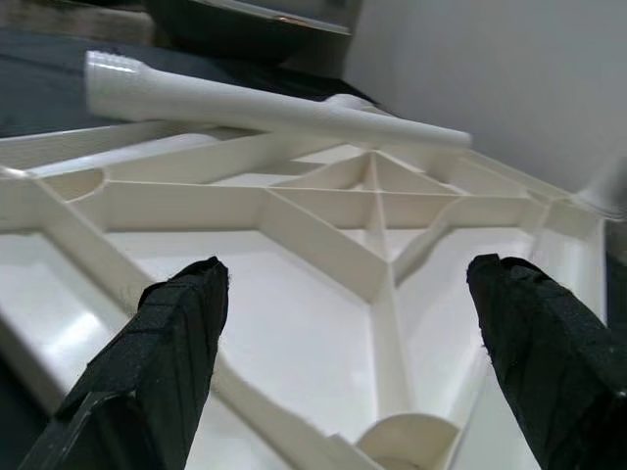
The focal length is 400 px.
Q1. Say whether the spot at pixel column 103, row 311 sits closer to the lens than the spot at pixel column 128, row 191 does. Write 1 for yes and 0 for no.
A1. 1

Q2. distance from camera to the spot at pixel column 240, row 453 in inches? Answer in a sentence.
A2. The camera is separated from the spot at pixel column 240, row 453 by 4.9 inches.

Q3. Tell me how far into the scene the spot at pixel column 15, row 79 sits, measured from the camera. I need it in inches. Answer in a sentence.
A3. The spot at pixel column 15, row 79 is at a depth of 13.6 inches.

